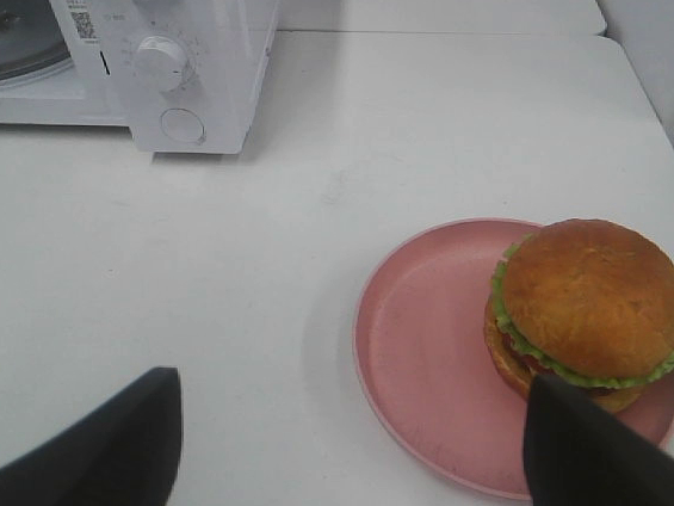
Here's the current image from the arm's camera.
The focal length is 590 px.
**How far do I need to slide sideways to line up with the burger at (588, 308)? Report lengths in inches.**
4.8 inches right

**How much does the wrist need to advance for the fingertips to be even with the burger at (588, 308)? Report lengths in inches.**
7.1 inches

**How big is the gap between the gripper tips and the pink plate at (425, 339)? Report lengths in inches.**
11.4 inches

